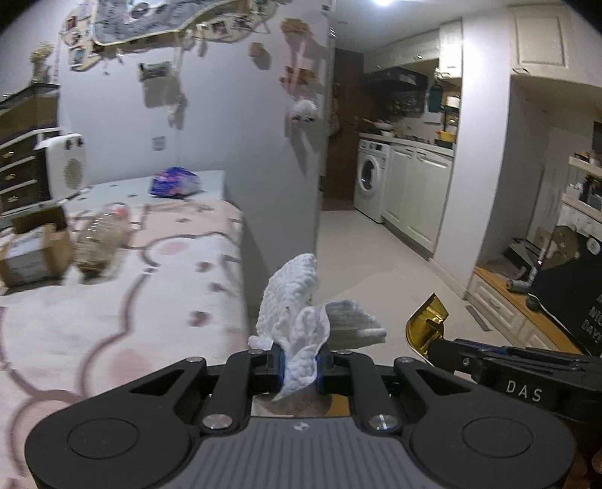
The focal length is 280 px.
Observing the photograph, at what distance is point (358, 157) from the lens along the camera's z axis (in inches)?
115.05

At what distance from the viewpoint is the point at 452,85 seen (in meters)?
1.588

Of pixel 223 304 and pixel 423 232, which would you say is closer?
pixel 223 304

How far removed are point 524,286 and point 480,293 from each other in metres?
0.318

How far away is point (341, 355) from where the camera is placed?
0.341ft

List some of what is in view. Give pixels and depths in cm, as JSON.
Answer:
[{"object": "crumpled white tissue", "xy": [292, 316], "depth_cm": 11.9}]

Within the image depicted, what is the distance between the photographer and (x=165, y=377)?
8.1 centimetres

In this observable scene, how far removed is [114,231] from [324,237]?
2.092 m

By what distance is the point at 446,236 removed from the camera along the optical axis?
1807 millimetres

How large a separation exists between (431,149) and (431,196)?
368mm

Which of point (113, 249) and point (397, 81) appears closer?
point (113, 249)

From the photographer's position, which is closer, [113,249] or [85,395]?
[85,395]

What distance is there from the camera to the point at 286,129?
1011 mm

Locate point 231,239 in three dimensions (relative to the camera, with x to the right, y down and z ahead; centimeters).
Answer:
(-11.7, -6.1, 46.2)

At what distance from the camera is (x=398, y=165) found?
89.79 inches

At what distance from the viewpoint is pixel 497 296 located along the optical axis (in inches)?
54.24

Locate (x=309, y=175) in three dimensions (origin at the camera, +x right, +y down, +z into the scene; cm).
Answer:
(3.3, -42.1, 113.4)

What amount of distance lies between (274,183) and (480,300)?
55.36 inches
